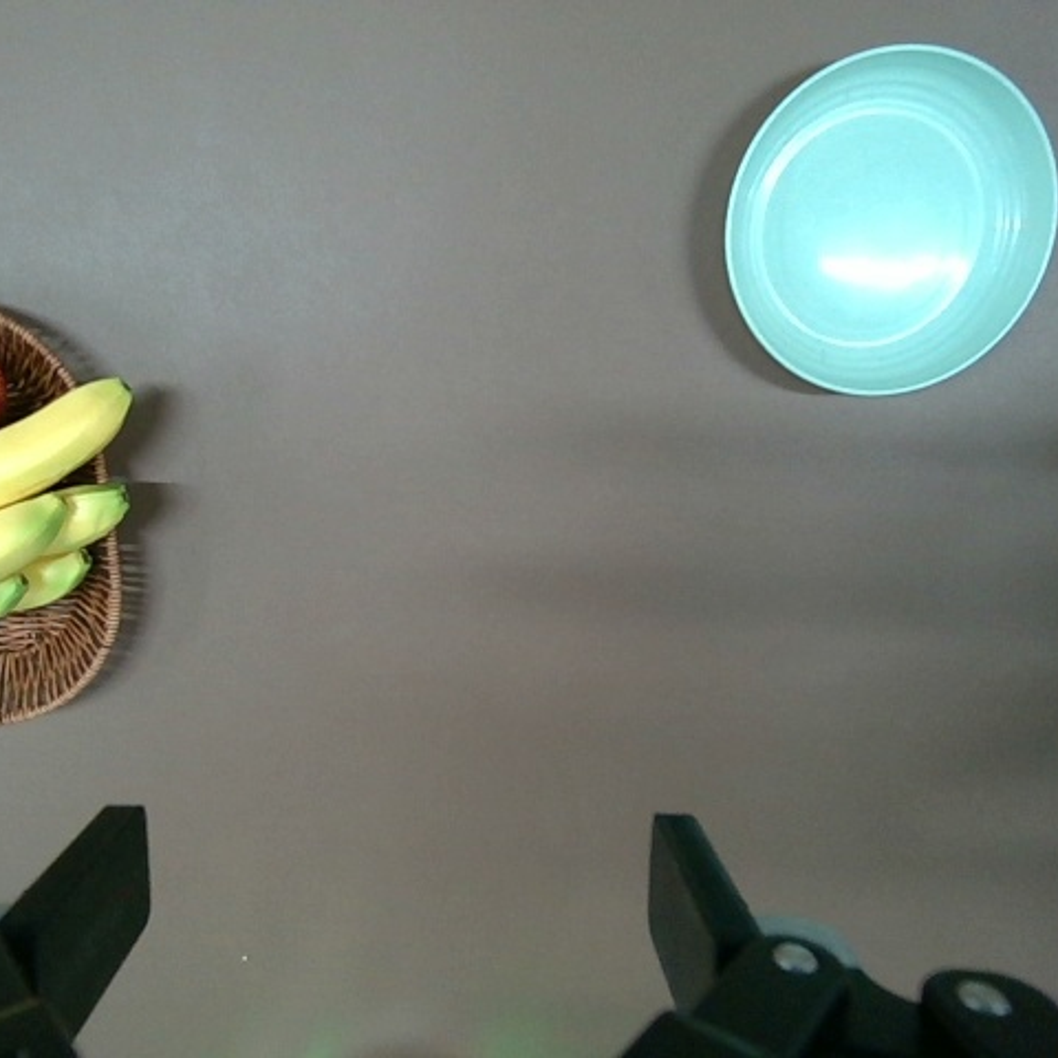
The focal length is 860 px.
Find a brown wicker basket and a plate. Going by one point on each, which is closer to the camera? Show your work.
Brown wicker basket: pixel (18, 666), depth ≈ 57.8 cm
Plate: pixel (895, 192), depth ≈ 51.9 cm
Comparison: 51.9 < 57.8
Closer: plate
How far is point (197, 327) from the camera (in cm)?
54.1
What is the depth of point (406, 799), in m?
0.618
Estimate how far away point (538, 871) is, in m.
0.632
